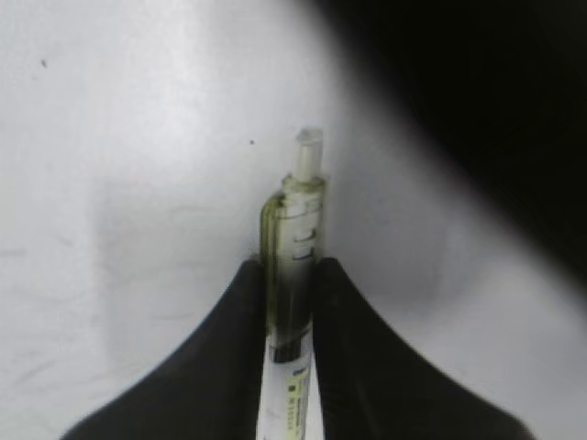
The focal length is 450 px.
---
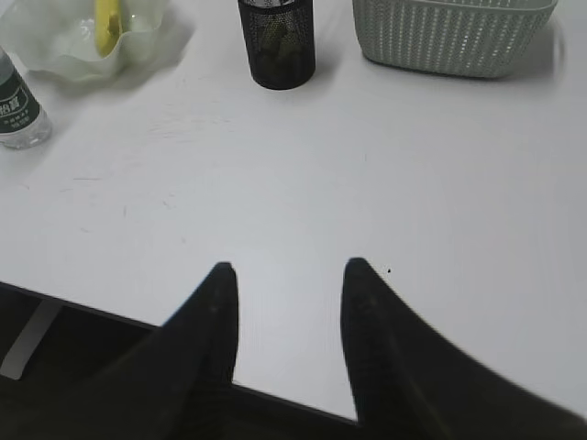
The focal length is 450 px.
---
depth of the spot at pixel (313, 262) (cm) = 36.9
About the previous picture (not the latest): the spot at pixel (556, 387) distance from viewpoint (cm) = 12.8
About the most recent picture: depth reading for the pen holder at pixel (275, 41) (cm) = 46.0
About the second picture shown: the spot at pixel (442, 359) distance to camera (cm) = 7.5
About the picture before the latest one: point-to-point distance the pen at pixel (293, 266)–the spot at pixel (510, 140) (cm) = 5.7
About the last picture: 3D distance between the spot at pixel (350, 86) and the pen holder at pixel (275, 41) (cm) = 9.5
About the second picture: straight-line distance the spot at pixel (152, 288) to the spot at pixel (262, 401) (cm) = 12.5
